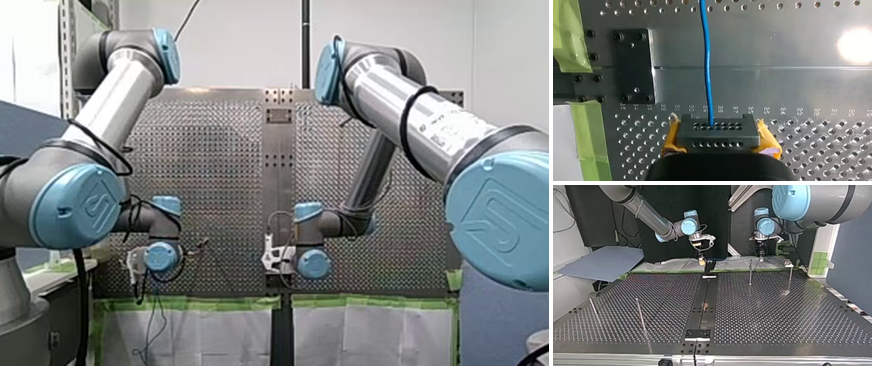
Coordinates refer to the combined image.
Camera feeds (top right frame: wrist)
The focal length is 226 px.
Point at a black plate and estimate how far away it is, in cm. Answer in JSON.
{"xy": [633, 66], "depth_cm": 30.0}
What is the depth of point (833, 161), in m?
0.29
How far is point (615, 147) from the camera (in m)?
0.34
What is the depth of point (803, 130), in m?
0.29
